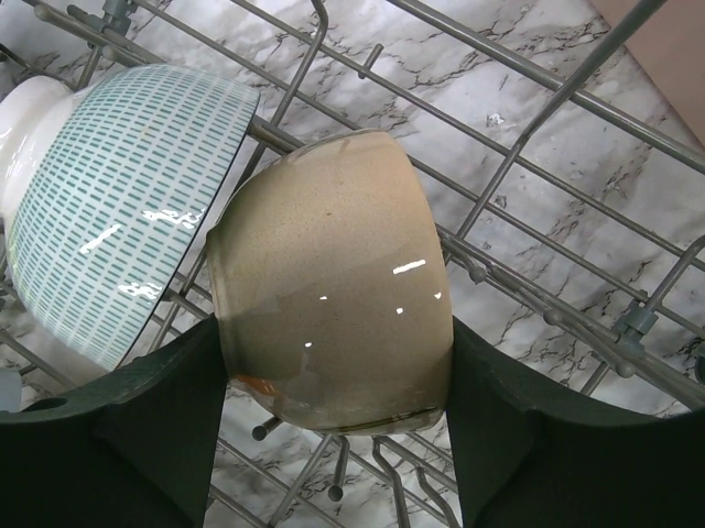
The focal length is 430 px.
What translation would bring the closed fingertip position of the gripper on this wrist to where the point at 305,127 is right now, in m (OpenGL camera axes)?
(-0.023, 0.103, -0.106)

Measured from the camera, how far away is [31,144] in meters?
0.116

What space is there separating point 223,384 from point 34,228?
0.072m

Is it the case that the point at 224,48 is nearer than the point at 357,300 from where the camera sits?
No

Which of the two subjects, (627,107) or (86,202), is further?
(627,107)

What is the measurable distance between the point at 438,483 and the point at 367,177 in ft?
0.325

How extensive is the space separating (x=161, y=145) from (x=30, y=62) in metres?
0.265

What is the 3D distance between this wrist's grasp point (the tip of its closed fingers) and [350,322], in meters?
0.034

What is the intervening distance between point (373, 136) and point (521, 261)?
13.9cm

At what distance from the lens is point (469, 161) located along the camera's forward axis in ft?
0.788

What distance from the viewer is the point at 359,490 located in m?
0.264

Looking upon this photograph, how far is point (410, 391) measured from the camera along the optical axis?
0.083 metres

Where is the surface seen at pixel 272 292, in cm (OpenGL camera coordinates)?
(-2.3, -0.6, -12.1)

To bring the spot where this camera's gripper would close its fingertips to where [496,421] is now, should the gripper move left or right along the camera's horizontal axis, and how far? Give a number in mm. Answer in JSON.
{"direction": "right", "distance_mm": 18}

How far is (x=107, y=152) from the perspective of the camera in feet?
0.355

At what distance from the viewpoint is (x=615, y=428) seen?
0.107 feet

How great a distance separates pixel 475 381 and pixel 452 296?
149 mm

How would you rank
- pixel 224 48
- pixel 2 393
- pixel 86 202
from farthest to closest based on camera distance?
pixel 224 48 → pixel 2 393 → pixel 86 202

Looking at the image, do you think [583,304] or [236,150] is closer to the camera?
[236,150]

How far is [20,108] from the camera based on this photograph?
11.8cm

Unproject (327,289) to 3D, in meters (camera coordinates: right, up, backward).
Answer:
(-0.008, -0.006, -0.117)

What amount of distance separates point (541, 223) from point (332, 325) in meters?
0.165

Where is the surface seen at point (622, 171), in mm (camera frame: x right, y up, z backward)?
(142, 52, -227)

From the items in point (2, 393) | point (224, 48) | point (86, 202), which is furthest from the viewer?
point (224, 48)

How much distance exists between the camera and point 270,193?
12.9 centimetres

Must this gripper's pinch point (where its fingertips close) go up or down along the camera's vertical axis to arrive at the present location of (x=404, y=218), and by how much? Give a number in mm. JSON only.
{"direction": "up", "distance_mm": 33}

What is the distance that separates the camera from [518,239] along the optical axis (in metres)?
0.238
